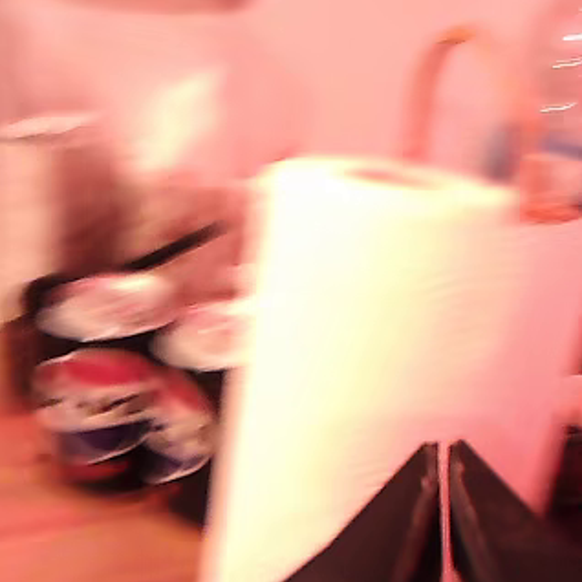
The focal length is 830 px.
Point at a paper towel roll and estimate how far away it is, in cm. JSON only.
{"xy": [385, 258], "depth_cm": 30.1}
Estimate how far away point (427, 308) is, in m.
0.308
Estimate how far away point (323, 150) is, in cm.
76.2
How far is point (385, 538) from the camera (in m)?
0.098
